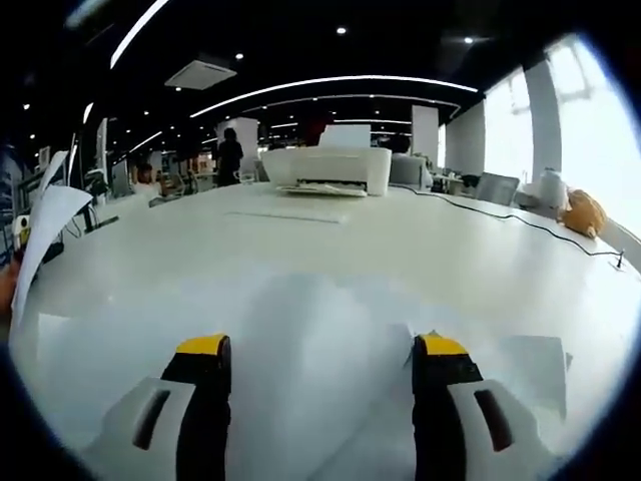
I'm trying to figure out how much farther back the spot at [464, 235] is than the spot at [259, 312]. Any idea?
About 0.15 m
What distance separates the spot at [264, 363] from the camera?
About 0.10 m
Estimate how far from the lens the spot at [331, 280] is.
About 0.19 m
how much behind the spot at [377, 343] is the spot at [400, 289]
About 0.05 m
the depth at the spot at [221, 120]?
About 4.64 m
